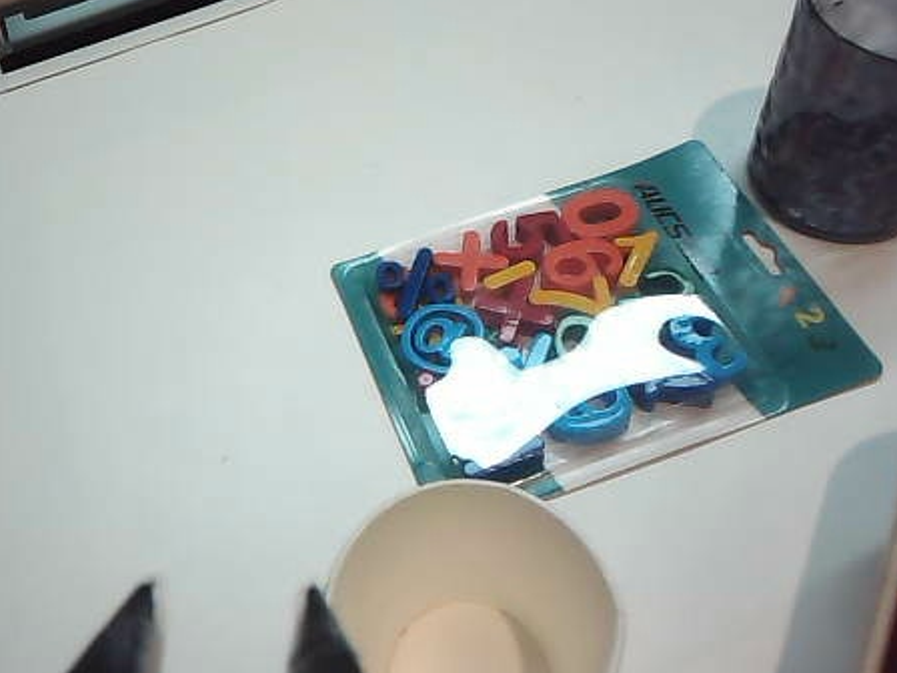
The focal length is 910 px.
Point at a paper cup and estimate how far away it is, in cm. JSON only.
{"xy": [473, 605], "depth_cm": 30.7}
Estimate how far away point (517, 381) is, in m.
0.351
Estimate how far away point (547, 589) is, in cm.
26.9
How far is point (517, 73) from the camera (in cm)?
46.2
